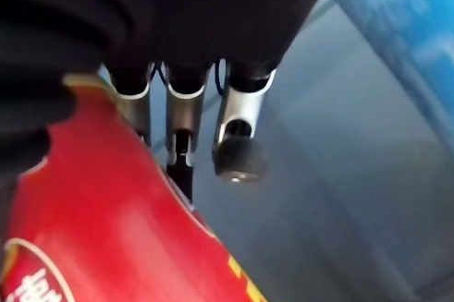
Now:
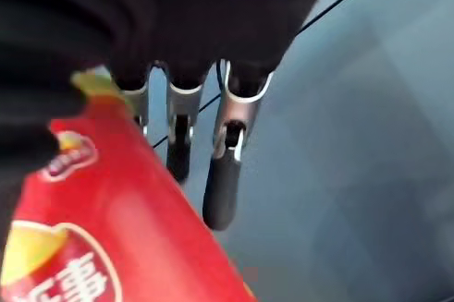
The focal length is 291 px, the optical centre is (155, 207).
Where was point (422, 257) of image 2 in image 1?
[331, 297]
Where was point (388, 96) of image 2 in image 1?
[288, 158]
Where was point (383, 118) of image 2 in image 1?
[285, 177]
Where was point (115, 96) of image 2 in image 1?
on the gripper
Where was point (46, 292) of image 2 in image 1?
moved
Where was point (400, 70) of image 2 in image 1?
[296, 136]
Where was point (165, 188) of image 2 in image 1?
moved
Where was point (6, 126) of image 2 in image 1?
on the gripper
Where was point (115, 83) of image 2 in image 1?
on the gripper
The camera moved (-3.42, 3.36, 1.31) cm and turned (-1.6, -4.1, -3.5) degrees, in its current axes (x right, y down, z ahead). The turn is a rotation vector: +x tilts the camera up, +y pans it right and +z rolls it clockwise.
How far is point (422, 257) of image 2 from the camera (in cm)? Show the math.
In image 1: (331, 297)
Lens distortion: small
With the camera's turn undone = (331, 297) rotated by (1.6, 4.1, 3.5) degrees = (353, 304)
Shift in x = 353 - 422 = -69 px
Pixels from centre = 353 - 155 = 198 px
Depth = (focal length * move right - pixels from centre * move ahead) / shift = (291 * (-3.42) - 198 * 1.31) / (-69) = (-995.22 - 259.38) / (-69) = -1254.6 / (-69) = 18.2 cm
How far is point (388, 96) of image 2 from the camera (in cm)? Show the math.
In image 1: (288, 158)
Lens distortion: small
With the camera's turn undone = (288, 158) rotated by (1.6, 4.1, 3.5) degrees = (318, 157)
Shift in x = 318 - 388 = -70 px
Pixels from centre = 318 - 155 = 163 px
Depth = (focal length * move right - pixels from centre * move ahead) / shift = (291 * (-3.42) - 163 * 1.31) / (-70) = (-995.22 - 213.53) / (-70) = -1208.75 / (-70) = 17.3 cm
